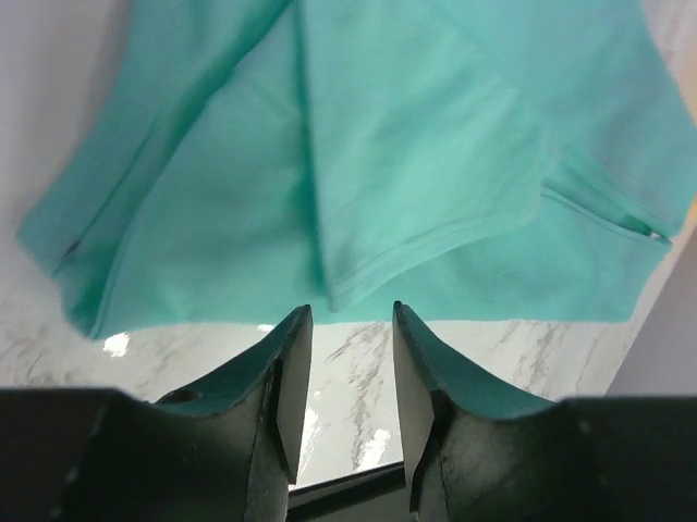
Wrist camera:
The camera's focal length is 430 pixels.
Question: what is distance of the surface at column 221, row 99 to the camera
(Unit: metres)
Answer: 0.138 m.

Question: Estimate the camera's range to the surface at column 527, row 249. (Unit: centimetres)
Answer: 32.3 cm.

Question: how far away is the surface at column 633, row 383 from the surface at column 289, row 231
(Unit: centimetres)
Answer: 79.7 cm.

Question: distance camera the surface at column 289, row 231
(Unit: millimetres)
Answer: 168 mm.

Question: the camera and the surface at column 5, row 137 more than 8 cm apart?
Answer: Yep.

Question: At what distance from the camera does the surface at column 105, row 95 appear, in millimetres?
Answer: 125 mm.

